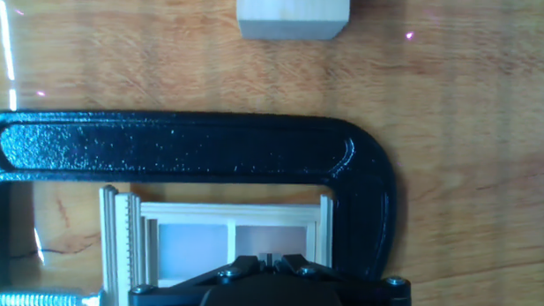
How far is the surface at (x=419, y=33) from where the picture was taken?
About 26.6 centimeters
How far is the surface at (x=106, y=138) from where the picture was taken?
About 25.8 centimeters
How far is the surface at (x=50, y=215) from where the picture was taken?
About 27.4 centimeters
